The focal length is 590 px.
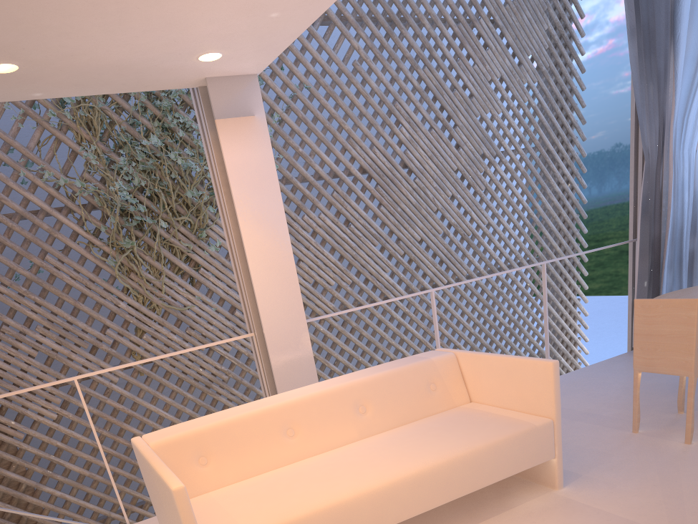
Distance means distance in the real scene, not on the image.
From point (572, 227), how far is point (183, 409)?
355 cm

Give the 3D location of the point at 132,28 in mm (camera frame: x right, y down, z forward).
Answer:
(-434, -431, 1456)

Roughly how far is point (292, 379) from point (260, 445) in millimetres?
486

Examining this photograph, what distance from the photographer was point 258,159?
194cm

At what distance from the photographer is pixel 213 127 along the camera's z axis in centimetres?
197

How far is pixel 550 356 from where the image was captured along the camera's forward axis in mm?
5220

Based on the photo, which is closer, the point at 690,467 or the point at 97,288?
the point at 690,467

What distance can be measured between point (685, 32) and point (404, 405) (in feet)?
6.41

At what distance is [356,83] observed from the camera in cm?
413

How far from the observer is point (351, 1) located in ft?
13.6

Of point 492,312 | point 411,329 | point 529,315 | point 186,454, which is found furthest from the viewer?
point 529,315

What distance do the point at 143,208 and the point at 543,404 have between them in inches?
93.6

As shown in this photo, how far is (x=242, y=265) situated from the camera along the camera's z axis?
1.98 metres

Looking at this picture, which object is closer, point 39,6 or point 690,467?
point 39,6

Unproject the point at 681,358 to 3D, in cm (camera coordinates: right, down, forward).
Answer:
(92, 25, 167)

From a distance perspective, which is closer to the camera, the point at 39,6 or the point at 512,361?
the point at 39,6

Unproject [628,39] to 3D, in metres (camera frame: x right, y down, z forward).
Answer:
(1.04, -0.76, 2.67)

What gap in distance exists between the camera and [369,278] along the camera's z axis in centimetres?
410

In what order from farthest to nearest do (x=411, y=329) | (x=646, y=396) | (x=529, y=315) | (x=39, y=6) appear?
1. (x=529, y=315)
2. (x=411, y=329)
3. (x=646, y=396)
4. (x=39, y=6)

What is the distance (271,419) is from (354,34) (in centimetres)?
456

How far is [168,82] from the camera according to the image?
6.12ft

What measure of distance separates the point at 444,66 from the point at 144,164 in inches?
84.1

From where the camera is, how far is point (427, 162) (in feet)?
14.5
